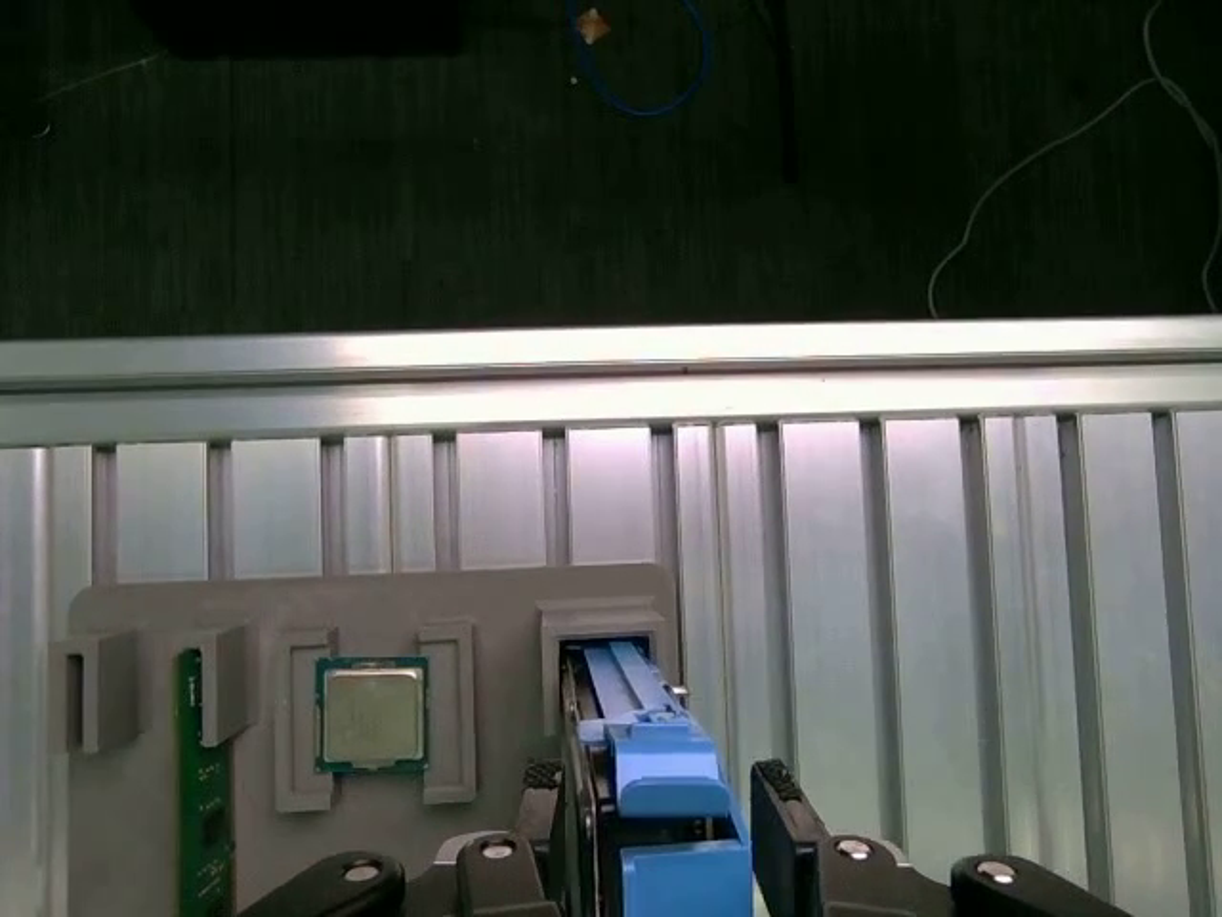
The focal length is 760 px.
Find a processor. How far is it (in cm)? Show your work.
Location: (373, 715)
Edges: (372, 658), (372, 770)
Size in pixels = 770 − 658 = 112 px
True size ≈ 3.7 cm
Distance from the camera = focal length × true size / size in pixels = 760 × 3.7 / 112 = 25.1 cm
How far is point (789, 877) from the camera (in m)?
0.114
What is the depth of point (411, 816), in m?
0.257
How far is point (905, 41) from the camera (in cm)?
116.7
